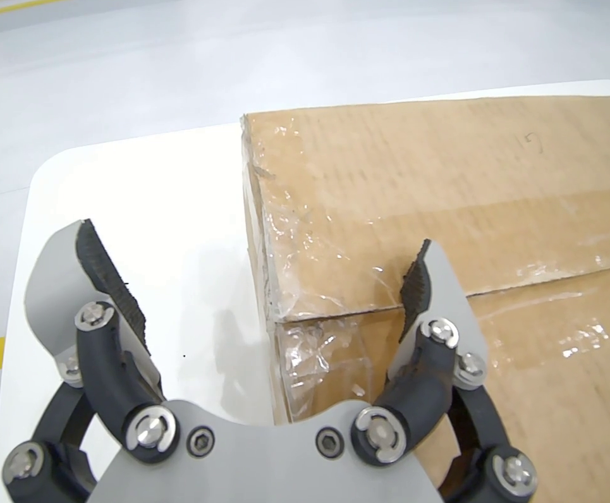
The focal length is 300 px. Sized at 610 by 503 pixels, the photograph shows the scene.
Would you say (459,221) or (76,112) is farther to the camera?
(76,112)

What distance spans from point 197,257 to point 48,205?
0.180 m

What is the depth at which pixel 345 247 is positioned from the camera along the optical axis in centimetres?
13.3

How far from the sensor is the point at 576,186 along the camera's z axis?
173mm

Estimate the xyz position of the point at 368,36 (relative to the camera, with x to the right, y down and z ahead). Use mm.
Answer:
(390, -1288, 1760)

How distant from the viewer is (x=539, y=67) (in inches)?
71.22

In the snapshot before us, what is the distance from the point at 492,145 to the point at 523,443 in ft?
0.478

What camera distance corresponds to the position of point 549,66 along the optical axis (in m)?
1.833

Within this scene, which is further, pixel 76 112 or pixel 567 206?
pixel 76 112

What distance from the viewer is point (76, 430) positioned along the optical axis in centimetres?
7.1

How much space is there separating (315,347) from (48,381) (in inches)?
9.69

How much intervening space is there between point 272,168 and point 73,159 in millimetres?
318

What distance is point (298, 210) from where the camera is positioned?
5.38 inches

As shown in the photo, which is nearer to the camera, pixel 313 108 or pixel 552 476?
pixel 552 476

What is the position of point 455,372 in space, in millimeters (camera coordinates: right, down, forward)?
(39, 32, 86)

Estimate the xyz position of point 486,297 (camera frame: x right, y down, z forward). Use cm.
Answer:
(7.6, 1.9, 13.6)

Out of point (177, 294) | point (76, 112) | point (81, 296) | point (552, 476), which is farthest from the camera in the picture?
point (76, 112)

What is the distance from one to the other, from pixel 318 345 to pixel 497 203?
0.378 ft

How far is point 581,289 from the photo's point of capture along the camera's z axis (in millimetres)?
148

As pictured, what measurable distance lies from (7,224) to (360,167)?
1371 mm

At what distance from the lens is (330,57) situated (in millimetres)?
1616

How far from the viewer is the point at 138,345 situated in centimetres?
8.2

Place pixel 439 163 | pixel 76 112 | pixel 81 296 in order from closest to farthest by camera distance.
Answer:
1. pixel 81 296
2. pixel 439 163
3. pixel 76 112
